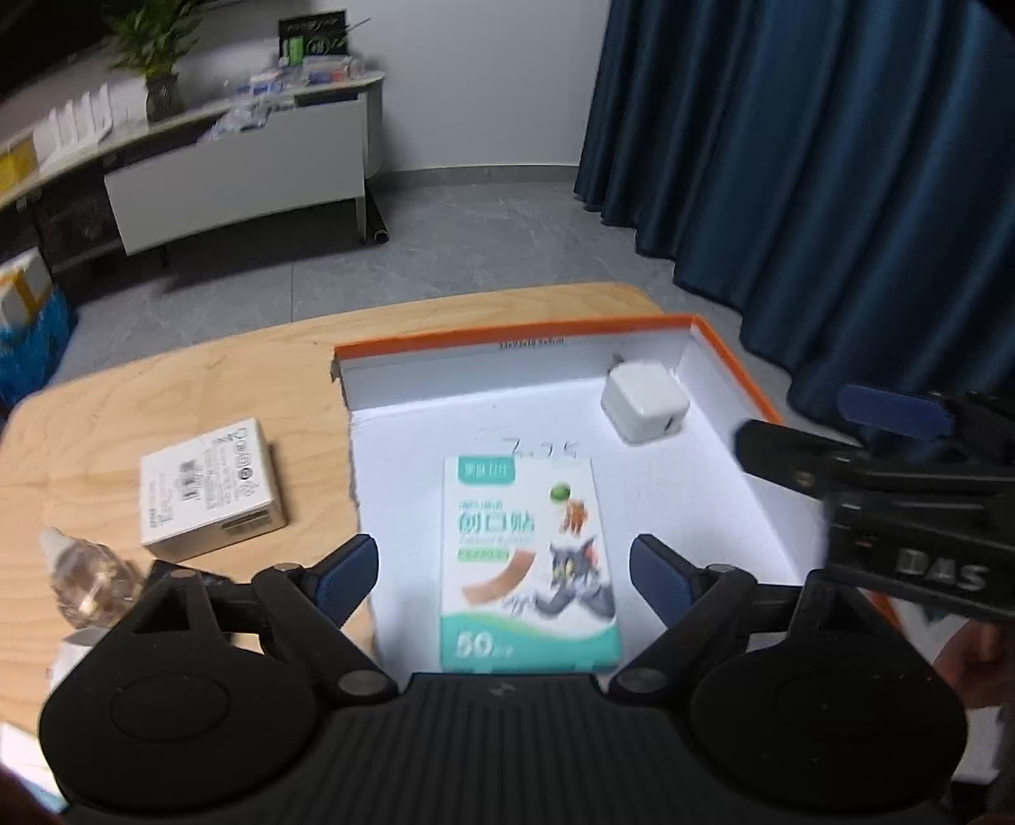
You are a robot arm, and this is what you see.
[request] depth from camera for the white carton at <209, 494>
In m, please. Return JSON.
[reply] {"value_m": 0.196}
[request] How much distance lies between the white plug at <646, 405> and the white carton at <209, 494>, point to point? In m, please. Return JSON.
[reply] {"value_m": 0.232}
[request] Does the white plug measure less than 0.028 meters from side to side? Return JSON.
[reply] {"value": false}
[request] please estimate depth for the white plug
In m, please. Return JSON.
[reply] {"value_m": 0.253}
